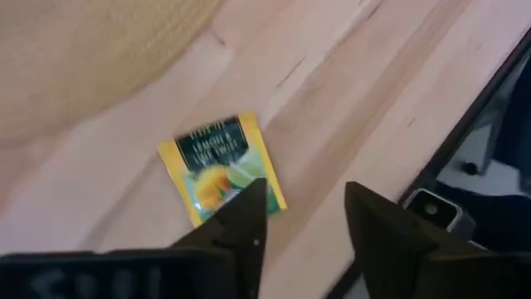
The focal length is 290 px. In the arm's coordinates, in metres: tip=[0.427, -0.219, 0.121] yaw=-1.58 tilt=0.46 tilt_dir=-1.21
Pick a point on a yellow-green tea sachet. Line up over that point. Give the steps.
Yellow-green tea sachet: at (220, 166)
Spot straight below the gripper: (239, 146)
Error right in the image ~ -0.014 m
Error up in the image ~ -0.013 m
Image right, in the arm's axes = (cos(yaw), sin(yaw)) = (cos(-1.58), sin(-1.58)) = (-0.009, -1.000)
Image up, in the arm's axes = (-sin(yaw), cos(yaw)) = (1.000, -0.009)
Move = error right * image right + error up * image up = -0.014 * (-0.009, -1.000) + (-0.013) * (1.000, -0.009) = (-0.013, 0.014) m
Target = tip + move = (0.427, -0.219) + (-0.013, 0.014) = (0.414, -0.205) m
Distance to move = sqrt((-0.013)**2 + 0.014**2) = 0.019 m
Lined up before the move (within 0.02 m)? 0.019 < 0.02, so yes
